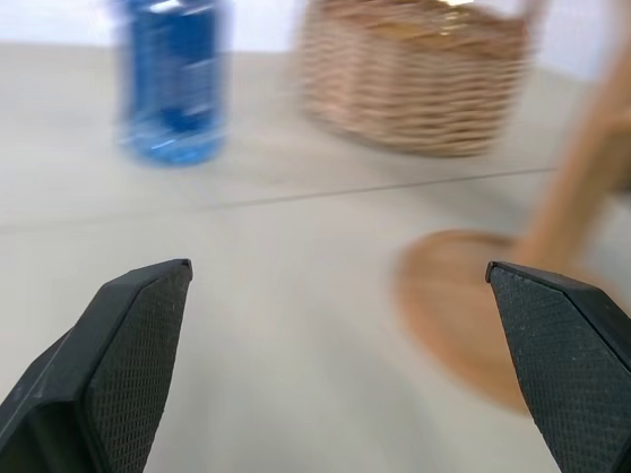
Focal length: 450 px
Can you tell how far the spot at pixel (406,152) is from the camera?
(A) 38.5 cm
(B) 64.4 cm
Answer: (A)
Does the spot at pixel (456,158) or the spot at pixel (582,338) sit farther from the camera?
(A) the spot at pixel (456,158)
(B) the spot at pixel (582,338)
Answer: (A)
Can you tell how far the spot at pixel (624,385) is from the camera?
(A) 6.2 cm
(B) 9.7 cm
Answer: (A)
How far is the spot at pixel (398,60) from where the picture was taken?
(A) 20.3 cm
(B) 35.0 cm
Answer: (B)
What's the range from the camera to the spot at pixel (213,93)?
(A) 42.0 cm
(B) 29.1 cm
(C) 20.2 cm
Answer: (B)
